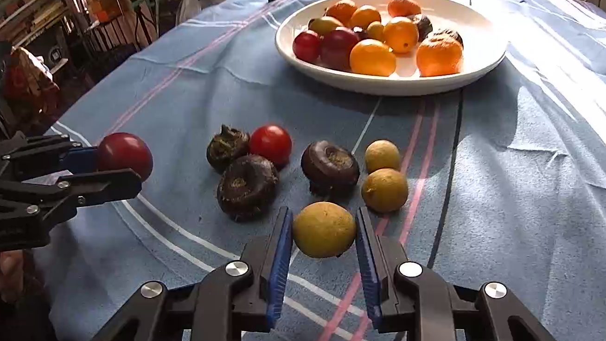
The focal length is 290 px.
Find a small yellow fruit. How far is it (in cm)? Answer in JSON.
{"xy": [323, 228], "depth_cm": 11.1}
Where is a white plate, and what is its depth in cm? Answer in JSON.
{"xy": [477, 44], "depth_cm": 27.5}
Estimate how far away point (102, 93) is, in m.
0.350
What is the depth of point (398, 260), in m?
0.086
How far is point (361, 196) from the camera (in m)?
0.166
